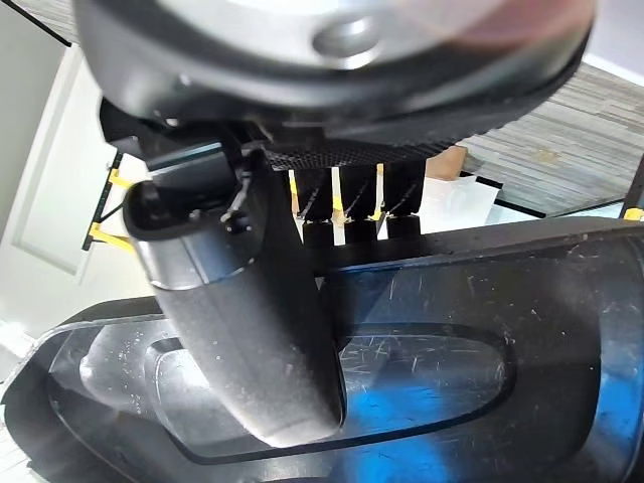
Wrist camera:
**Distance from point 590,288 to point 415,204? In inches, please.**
Approximately 2.6 in

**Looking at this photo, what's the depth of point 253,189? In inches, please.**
Approximately 2.4 in

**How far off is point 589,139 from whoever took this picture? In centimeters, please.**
Approximately 120.2 cm

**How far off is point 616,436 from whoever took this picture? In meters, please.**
Approximately 0.122 m

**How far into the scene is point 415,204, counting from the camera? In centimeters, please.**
Approximately 12.4 cm

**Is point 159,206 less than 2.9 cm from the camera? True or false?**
False

